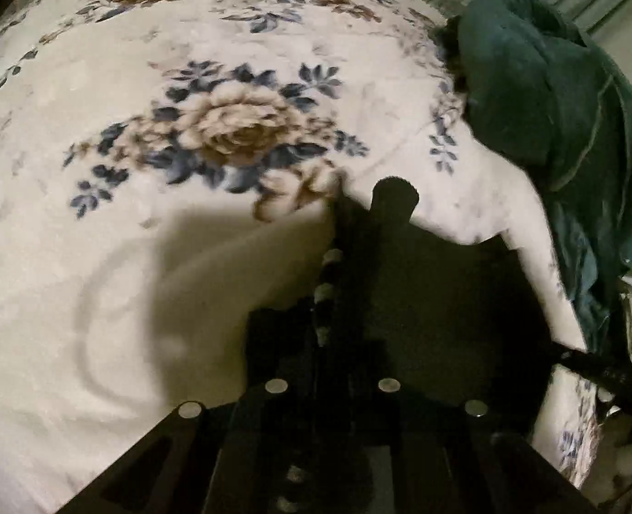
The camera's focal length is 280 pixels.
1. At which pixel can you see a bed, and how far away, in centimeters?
x=98, y=265, 12.7 centimeters
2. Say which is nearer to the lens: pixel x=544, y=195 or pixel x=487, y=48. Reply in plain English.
Of pixel x=487, y=48 and pixel x=544, y=195, the one nearer the lens is pixel x=487, y=48.
